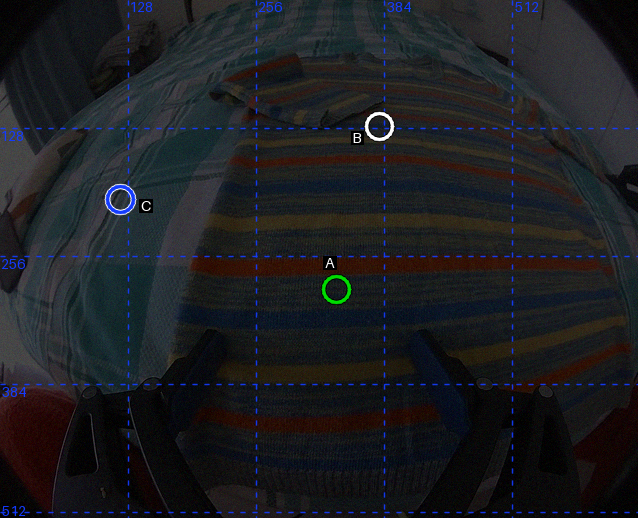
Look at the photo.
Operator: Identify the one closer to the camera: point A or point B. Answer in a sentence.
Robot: Of point B and point A, the one nearer the lens is point A.
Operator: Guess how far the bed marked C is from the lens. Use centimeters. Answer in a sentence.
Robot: From where the picture was taken, the bed marked C is about 17.7 centimeters away.
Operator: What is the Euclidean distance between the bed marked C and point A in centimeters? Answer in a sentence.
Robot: The estimated distance from point A to the bed marked C is 22.0 centimeters.
